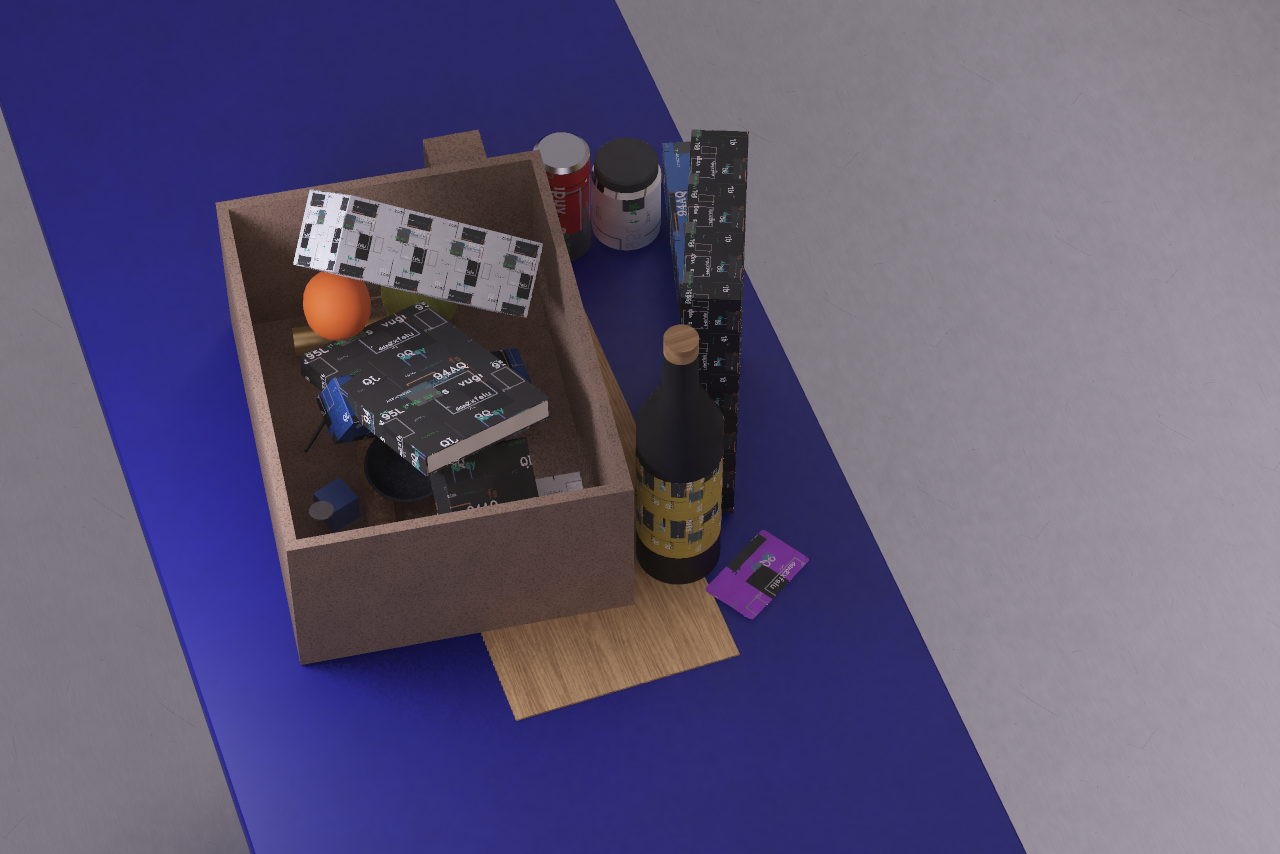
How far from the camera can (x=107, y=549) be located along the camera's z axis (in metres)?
4.53

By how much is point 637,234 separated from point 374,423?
411 millimetres

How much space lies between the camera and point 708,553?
10.994 feet

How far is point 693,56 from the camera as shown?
197.85 inches

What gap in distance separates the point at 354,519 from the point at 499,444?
18.1 centimetres

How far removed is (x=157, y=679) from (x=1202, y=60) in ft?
5.40

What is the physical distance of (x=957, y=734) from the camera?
10.743 feet

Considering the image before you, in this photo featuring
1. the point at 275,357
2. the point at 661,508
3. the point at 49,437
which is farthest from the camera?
the point at 49,437

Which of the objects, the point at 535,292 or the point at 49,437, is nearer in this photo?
the point at 535,292

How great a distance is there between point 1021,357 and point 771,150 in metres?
0.46

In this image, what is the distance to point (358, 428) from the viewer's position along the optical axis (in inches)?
131.34

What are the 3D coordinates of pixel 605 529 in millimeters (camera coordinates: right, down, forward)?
(-30, 89, 3258)

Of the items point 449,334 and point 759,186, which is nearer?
point 449,334

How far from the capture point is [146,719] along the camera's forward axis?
4376 mm

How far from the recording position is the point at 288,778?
3.25m

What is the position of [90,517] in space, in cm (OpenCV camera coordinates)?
(-66.3, 10.9, 455.5)

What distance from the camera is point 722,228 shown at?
3.23 meters

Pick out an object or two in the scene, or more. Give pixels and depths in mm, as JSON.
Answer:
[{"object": "bottle", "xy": [679, 469], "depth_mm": 3236}, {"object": "book", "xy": [427, 388], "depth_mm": 3326}]
